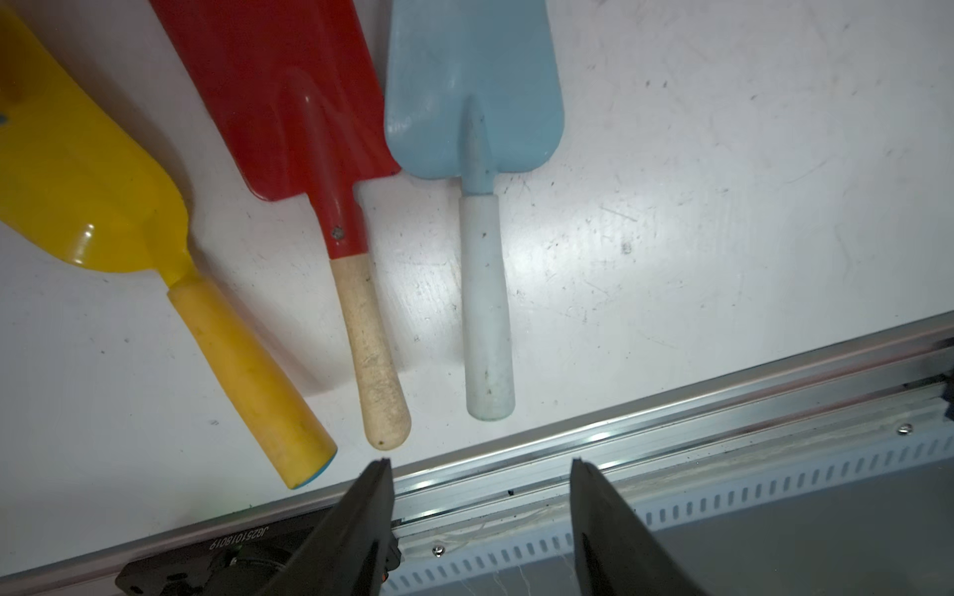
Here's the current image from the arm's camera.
Input: Does aligning the hand with the red shovel at <276, 60> involve moving right? Yes or no?
Output: No
Input: left/right + up/down from the gripper axis to the light blue shovel at <472, 92>
[inches] Roughly is fine.
Output: 0 inches to the left; 4 inches up
Input: Report the red shovel at <276, 60>'s offset above or below the gripper's aim line in the gripper's frame. [inches] Roughly is fine.
Output: 4 inches up
Input: If we only count the gripper's forward direction, how far is the light blue shovel at <472, 92> from the fingertips (inches)? Roughly is fine.
Output: 4 inches
Input: How far is the red shovel at <276, 60> from where the picture was taken (inches)? Roughly is fine.
Output: 5 inches
